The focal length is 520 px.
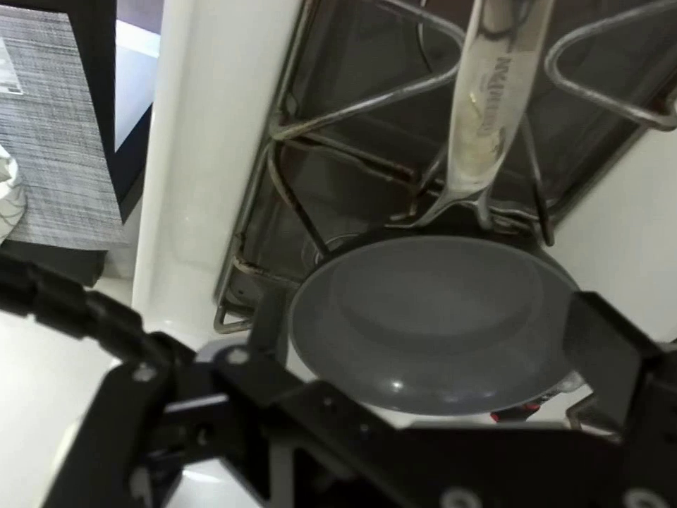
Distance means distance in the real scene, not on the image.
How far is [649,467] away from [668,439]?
0.040 feet

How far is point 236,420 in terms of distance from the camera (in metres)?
0.114

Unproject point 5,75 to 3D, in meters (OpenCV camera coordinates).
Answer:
(-0.341, -0.184, 0.526)

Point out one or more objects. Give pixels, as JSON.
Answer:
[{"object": "pan", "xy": [435, 289]}]

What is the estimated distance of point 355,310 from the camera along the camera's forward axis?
1.271 ft

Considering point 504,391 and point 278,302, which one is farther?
point 504,391

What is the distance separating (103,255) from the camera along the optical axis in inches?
28.37

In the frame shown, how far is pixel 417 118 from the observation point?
1.102 feet

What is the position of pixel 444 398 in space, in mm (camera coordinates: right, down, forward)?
(84, 115, 412)

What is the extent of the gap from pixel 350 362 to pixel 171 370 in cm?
31.0

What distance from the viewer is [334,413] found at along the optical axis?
0.089 m

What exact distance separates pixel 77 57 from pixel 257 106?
279 millimetres

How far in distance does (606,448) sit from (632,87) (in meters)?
0.274

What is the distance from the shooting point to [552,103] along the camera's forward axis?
0.313 m

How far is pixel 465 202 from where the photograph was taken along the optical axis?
26.0cm

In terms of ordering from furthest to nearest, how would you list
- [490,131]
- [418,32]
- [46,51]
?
[46,51], [418,32], [490,131]

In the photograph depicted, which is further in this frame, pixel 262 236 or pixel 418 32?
pixel 262 236

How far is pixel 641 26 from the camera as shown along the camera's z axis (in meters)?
0.278
